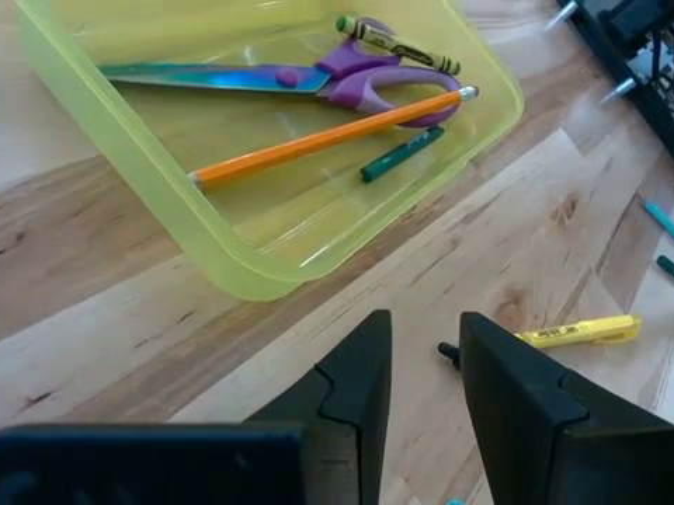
Up or down in image to aim the fingers at the orange pencil at (211, 176) = Up
fingertip distance (the green crayon at (398, 155)) = 146 millimetres
L/R of the orange pencil at (211, 176) w.r.t. gripper = Left
the purple scissors at (346, 76) forward offset from fingertips along the approach axis = 154 millimetres
